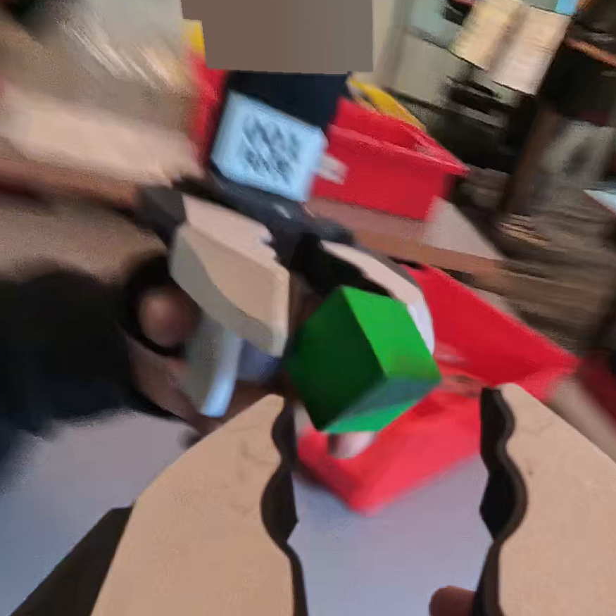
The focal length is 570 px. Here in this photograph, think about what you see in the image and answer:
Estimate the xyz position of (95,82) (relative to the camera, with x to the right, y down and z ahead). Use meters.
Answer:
(-0.349, -0.361, 1.172)

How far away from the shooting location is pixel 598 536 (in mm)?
74

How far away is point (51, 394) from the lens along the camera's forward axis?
1.099 ft

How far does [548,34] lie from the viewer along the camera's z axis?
2667 millimetres

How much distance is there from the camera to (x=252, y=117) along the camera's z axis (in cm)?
25.9

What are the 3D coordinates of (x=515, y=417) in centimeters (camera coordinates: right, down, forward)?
(4.2, 2.2, 10.7)

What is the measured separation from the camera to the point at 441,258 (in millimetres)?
928

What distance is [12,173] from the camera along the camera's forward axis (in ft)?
2.562

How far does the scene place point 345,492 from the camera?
0.430 meters

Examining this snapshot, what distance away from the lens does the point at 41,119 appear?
914mm

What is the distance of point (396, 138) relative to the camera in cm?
118.8
